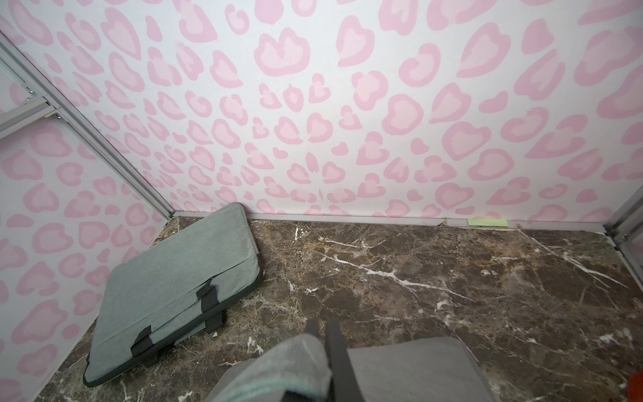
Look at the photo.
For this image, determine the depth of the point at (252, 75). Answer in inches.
From where the picture was taken, the point at (252, 75) is about 16.5 in away.
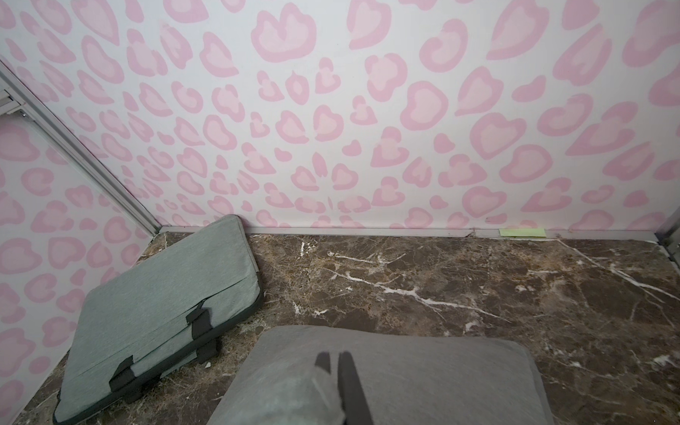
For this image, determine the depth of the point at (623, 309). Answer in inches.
From where the picture was taken, the point at (623, 309) is about 15.2 in away.
